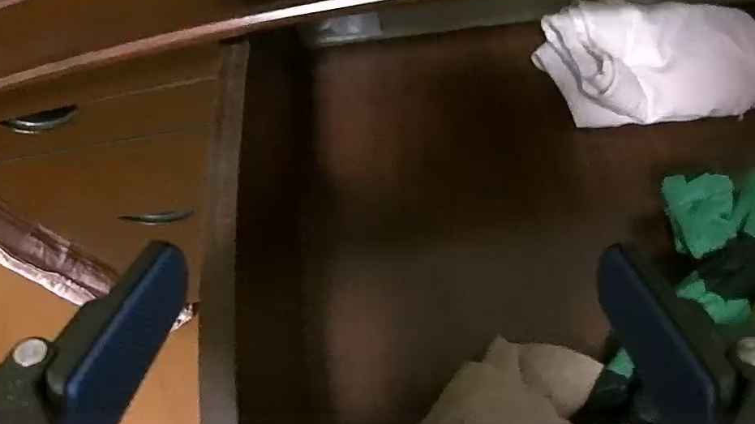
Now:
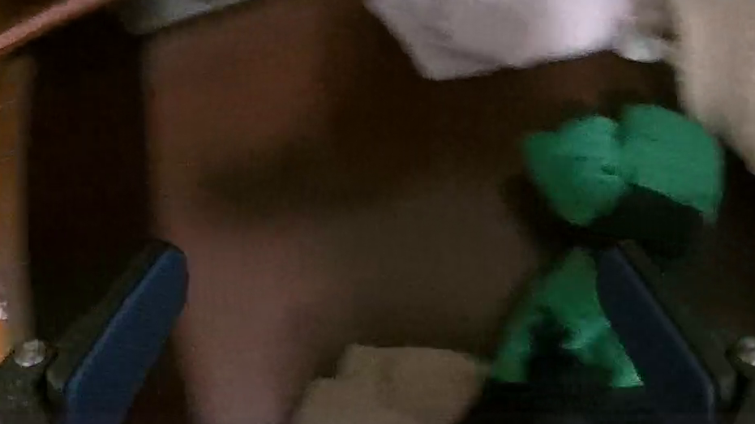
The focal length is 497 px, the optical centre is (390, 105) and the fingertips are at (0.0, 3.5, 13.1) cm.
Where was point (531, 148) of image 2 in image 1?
[667, 191]
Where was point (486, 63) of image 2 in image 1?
[627, 118]
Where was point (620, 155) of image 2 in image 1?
[733, 205]
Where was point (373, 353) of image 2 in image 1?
[513, 344]
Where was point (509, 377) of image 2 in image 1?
[619, 372]
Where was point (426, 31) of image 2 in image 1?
[581, 85]
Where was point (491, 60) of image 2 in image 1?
[632, 115]
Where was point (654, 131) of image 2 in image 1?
out of view
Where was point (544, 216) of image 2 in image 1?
[671, 247]
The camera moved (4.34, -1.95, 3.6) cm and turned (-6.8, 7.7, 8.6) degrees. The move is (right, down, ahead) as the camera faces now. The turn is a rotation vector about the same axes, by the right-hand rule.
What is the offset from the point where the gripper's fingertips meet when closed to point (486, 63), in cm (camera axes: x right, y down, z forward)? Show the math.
Same point in image 1: (627, 118)
Lens distortion: too large to triangulate
Estimated depth ≈ 20.5 cm
Right of the camera = (x − centre x) × depth ÷ focal length = (486 − 390) × 20.5 ÷ 497 = 4.0 cm
Down from the camera = (y − centre y) × depth ÷ focal length = (63 − 105) × 20.5 ÷ 497 = -1.7 cm
Offset = (right, down, depth) − fingertips = (4.0, -1.7, 20.5) − (0.0, 3.5, 13.1) = (4.0, -5.2, 7.4) cm
Between the fingers? no
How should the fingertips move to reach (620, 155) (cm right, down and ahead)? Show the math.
Same point in image 1: (733, 205)
Lens distortion: too large to triangulate
Estimated depth ≈ 16.1 cm
Right of the camera ≈ 8.1 cm
Down from the camera ≈ 1.8 cm
Offset = (right, down, depth) − fingertips = (8.1, 1.8, 16.1) − (0.0, 3.5, 13.1) = (8.1, -1.7, 3.0) cm
Between the fingers? no
